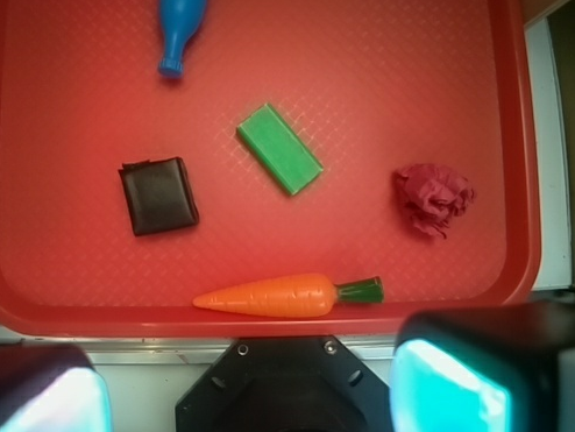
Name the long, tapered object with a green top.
It is a carrot, probably a toy one.
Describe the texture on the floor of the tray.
The tray floor has a fine, raised crisscross texture.
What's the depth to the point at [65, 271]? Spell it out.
Twenty-six centimetres
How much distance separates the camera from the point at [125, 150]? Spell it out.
Twenty-six centimetres
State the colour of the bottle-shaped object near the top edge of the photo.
The bottle-shaped object is blue.
